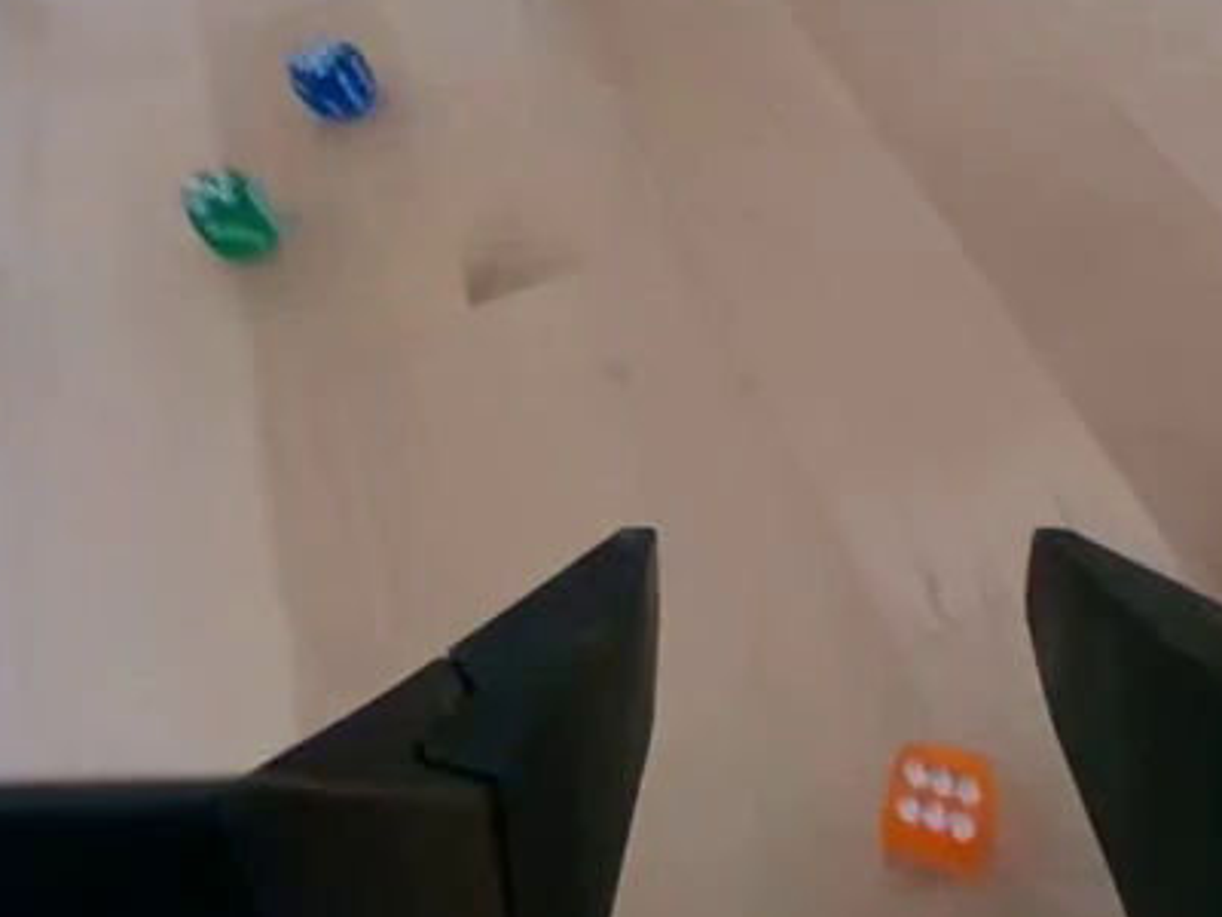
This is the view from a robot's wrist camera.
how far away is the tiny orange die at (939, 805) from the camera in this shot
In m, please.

0.14

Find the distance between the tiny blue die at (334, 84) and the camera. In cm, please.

23

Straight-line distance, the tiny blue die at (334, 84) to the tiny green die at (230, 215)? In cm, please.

4

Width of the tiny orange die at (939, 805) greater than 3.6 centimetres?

No.

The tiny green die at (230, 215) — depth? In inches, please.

8

